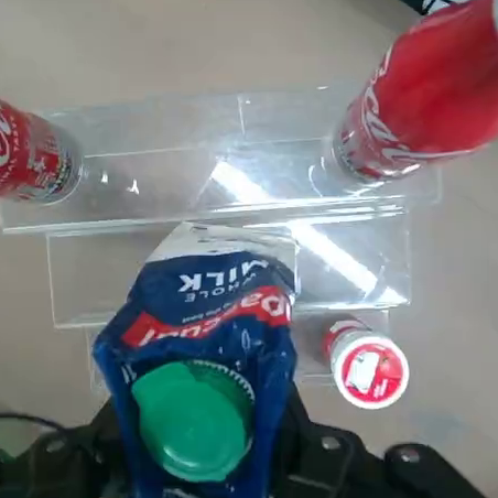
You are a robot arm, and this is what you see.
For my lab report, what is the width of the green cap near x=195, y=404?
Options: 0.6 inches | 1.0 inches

1.0 inches

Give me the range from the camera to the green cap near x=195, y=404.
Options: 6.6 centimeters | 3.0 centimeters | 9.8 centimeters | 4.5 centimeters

9.8 centimeters

